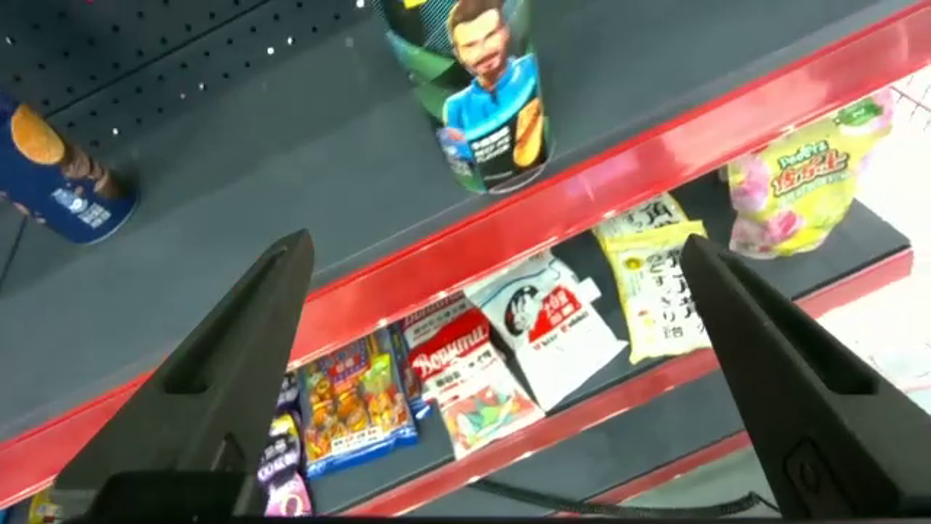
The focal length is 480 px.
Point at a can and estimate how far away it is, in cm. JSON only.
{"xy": [457, 38], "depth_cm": 20.1}
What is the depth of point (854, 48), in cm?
26.5
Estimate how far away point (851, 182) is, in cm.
55.7
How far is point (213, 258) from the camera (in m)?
0.33
